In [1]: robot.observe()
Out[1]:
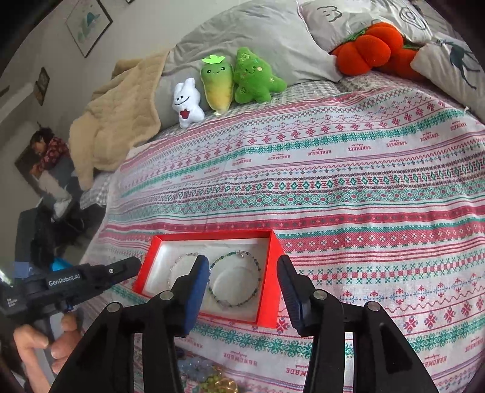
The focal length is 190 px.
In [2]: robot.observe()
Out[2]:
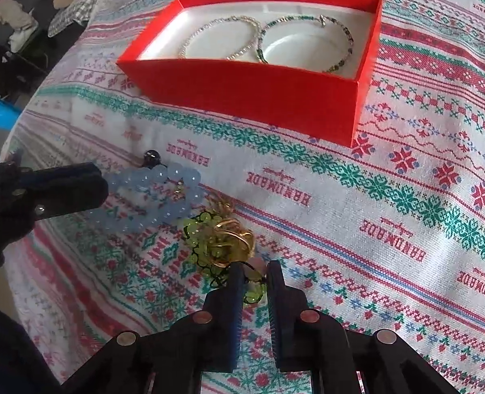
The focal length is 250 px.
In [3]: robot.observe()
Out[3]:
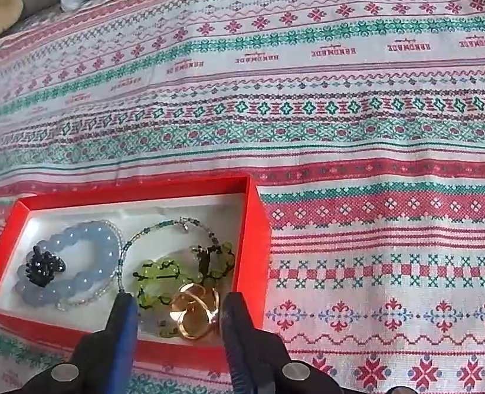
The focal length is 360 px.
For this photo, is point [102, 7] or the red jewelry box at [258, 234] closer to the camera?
red jewelry box at [258, 234]
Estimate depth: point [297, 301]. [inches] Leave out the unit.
7.7
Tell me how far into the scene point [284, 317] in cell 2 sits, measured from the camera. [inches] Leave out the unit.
3.1
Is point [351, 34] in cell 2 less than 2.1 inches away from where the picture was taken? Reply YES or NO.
NO
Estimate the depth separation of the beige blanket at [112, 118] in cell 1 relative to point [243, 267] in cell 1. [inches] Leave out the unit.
21.2
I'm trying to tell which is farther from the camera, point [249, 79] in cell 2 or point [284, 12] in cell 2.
point [284, 12] in cell 2
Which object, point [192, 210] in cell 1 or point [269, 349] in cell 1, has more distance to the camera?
point [192, 210] in cell 1
